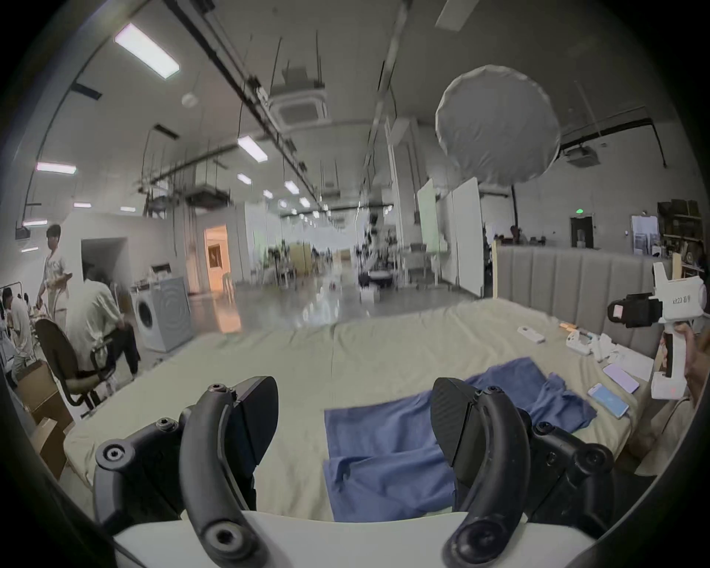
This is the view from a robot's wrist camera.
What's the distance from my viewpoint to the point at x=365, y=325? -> 3.5 feet
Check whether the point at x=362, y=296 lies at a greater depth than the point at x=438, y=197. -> no
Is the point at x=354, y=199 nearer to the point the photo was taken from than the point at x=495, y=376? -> no
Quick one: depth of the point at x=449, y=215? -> 12.0 feet
